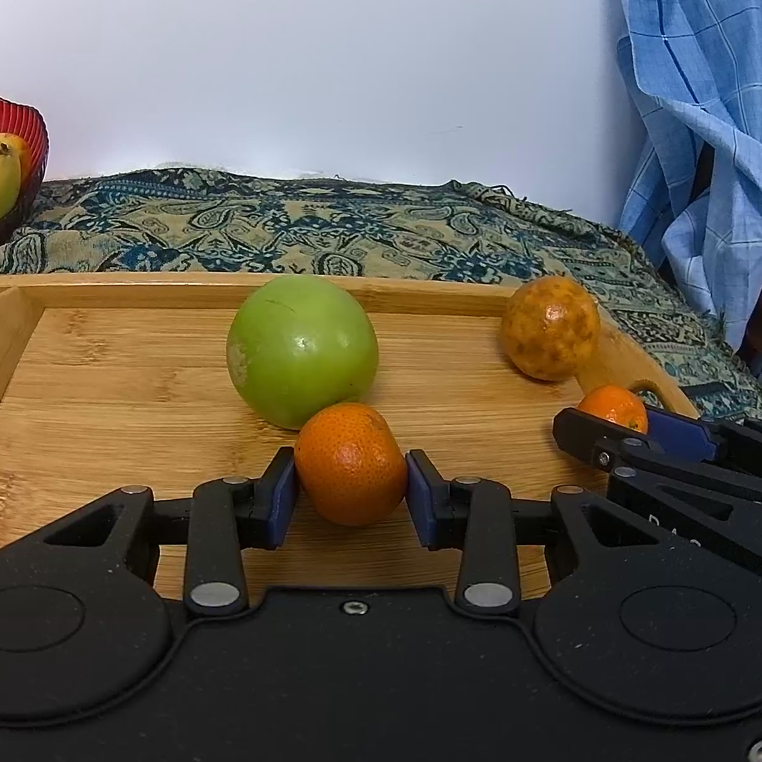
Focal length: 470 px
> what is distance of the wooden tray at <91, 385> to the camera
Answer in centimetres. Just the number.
19.1
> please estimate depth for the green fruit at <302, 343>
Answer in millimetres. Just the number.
161
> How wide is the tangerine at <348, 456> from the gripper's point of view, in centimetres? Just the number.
3.3
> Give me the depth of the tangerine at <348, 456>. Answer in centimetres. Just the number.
13.9
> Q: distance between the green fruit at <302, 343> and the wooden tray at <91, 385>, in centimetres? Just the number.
11.0
